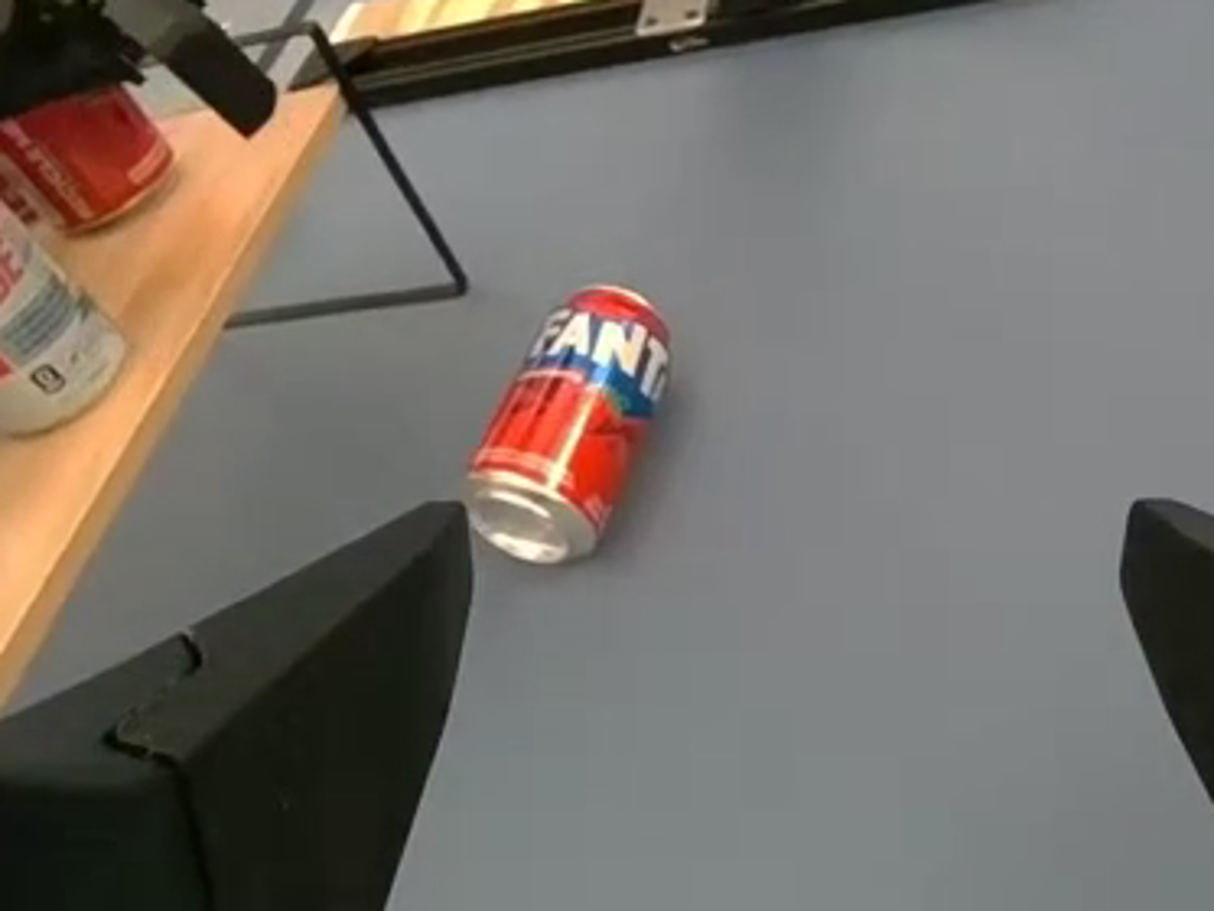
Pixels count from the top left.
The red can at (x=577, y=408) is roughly 6.0 centimeters across.
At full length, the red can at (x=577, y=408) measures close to 12.9 centimeters.
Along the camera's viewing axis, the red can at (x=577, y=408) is 45.0 centimeters out.
